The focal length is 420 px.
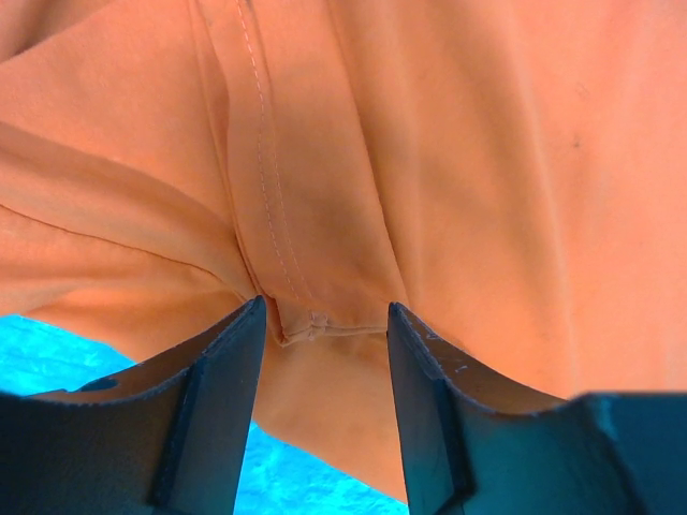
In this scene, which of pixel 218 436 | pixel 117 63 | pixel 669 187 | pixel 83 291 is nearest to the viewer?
pixel 218 436

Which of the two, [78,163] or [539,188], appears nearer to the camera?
[78,163]

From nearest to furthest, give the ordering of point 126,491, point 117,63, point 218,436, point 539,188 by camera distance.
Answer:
point 126,491 → point 218,436 → point 117,63 → point 539,188

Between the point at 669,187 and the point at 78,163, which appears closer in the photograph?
the point at 78,163

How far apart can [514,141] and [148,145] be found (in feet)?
0.497

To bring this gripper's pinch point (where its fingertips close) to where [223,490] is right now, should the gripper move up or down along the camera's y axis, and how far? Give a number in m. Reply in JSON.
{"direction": "down", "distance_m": 0.039}

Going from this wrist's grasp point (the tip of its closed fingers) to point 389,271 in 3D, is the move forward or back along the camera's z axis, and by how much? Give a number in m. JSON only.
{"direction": "forward", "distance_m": 0.040}

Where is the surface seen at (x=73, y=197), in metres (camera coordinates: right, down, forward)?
(-0.089, -0.021, 0.138)

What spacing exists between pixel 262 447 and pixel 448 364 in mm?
162

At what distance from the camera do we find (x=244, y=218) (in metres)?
0.164

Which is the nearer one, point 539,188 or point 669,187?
point 539,188

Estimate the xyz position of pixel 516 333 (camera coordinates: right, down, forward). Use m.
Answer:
(0.098, 0.041, 0.234)

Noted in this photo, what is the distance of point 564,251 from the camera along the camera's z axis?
221mm

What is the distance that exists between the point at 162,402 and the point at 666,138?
25.5 centimetres

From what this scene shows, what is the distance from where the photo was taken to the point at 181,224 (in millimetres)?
156

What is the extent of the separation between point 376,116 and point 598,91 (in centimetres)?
10.8

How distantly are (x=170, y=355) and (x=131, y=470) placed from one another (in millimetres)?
34

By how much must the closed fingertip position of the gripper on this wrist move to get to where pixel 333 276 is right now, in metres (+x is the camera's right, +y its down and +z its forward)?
(0.002, -0.011, 0.036)

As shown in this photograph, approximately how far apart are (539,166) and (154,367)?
0.184 m

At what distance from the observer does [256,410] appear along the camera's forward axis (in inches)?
8.05

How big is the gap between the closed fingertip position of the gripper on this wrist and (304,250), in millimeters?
37

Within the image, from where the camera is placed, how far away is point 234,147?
0.507ft

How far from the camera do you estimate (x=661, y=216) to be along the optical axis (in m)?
0.231

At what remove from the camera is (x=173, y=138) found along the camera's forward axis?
14.8 cm

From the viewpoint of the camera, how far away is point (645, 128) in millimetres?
204

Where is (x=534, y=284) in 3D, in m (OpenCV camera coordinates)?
(0.102, 0.013, 0.223)

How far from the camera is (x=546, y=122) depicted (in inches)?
7.41
